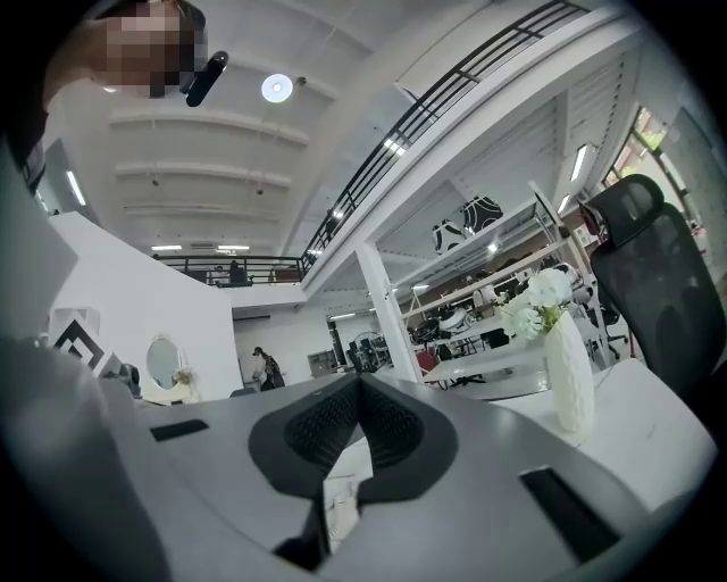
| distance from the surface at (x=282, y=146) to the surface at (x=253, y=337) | 550 centimetres |
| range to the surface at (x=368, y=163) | 252 centimetres |
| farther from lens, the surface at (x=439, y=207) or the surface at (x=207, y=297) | the surface at (x=439, y=207) |
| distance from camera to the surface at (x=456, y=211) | 275 centimetres |
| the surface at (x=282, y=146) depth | 382 centimetres |
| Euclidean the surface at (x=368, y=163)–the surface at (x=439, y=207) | 141 centimetres |
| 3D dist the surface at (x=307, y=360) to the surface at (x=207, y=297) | 364 centimetres |
